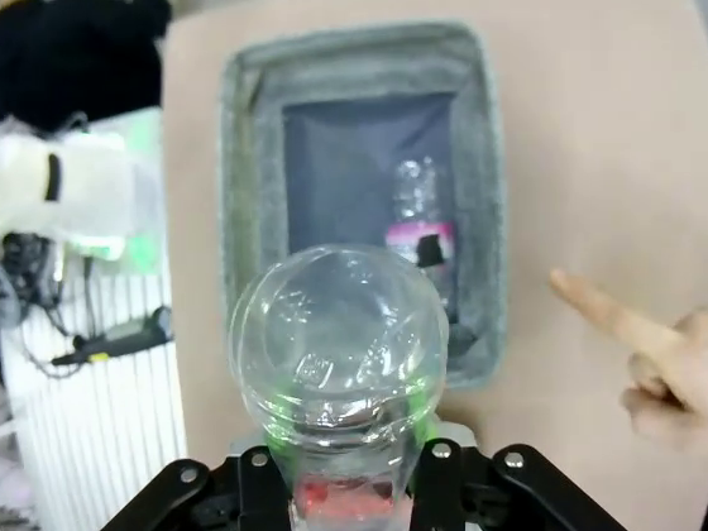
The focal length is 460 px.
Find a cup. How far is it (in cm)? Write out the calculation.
Pixel: (340, 350)
Endpoints: (263, 429), (446, 350)
Span in pixels = sqrt((446 - 263)^2 + (429 - 350)^2) = 199 px
Real span: about 4.6 cm
Depth = focal length * real span / span in pixels = 460 * 4.6 / 199 = 10.6 cm
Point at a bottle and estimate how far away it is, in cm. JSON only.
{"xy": [419, 235], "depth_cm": 35.2}
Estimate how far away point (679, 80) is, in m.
0.328
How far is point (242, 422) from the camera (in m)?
0.460
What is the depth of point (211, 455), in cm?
47.2
